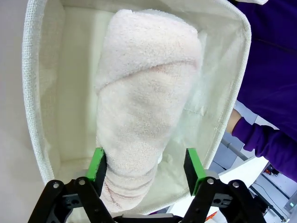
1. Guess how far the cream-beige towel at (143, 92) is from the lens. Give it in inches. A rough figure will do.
4 in
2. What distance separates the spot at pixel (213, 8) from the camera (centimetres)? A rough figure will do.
14 cm
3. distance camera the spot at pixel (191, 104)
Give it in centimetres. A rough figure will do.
26 cm
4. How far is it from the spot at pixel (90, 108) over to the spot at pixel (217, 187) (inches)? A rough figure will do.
8 in
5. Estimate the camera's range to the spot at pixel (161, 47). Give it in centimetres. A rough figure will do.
9 cm
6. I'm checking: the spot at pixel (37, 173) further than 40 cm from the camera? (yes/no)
no
